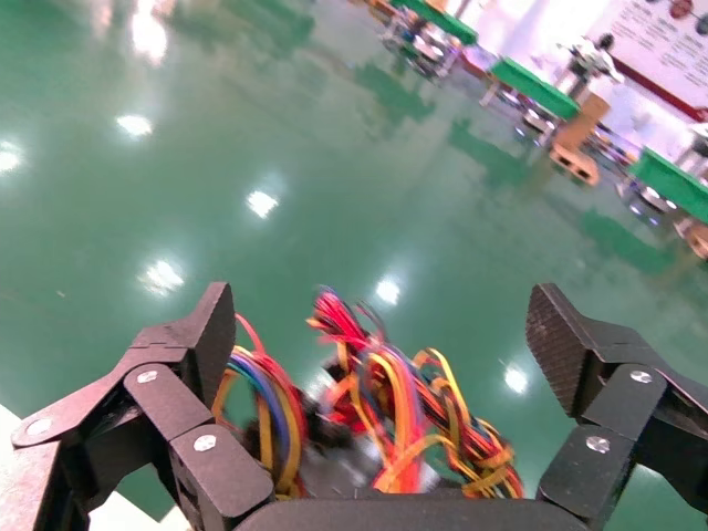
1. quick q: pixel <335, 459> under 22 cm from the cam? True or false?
false
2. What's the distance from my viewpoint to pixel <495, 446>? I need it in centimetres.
29 cm
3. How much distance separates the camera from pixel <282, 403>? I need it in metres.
0.24 m
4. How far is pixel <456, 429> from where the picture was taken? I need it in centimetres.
28 cm
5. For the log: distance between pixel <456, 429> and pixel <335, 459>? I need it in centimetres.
8 cm
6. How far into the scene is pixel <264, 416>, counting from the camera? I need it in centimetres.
24 cm
